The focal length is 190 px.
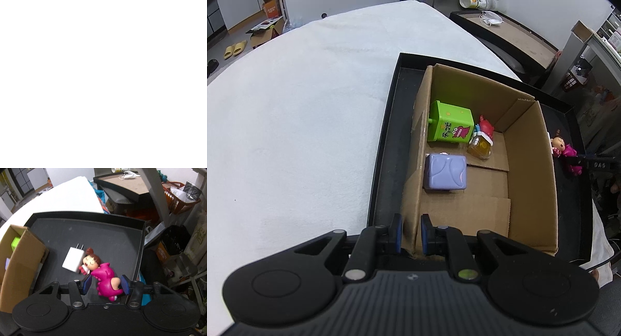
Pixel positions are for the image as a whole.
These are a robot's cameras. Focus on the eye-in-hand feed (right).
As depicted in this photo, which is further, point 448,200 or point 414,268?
point 448,200

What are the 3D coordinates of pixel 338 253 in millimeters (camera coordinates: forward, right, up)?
(79, -34, -38)

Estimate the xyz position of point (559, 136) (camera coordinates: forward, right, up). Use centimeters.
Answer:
(32.5, 32.3, 7.9)

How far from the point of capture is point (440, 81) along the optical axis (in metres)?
0.209

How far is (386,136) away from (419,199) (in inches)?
5.78

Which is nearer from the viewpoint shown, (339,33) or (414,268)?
(414,268)

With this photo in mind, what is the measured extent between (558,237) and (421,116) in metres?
0.311

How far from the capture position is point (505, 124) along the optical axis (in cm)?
26.0

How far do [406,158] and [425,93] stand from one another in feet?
0.331

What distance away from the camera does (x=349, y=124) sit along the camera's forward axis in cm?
26.7

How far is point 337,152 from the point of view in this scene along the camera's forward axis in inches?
9.84

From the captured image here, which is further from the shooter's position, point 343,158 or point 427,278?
point 343,158

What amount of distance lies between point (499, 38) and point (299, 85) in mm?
535

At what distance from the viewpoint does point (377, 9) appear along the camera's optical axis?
41.6cm

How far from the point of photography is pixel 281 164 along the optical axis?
0.761ft

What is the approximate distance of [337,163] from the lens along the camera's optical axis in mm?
245

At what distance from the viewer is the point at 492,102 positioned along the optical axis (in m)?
0.228
